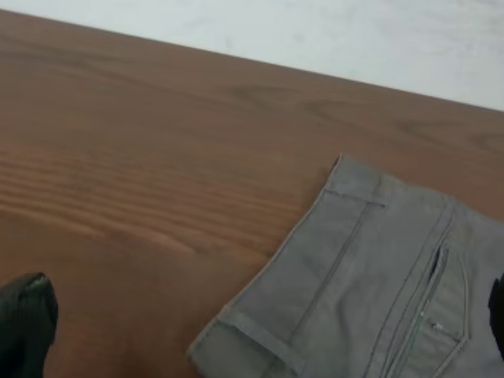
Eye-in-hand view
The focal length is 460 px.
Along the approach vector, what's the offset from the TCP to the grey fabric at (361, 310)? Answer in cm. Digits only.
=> 15.1
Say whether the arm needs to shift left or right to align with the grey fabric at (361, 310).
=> right
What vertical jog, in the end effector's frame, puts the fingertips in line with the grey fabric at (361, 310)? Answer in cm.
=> down 16.9
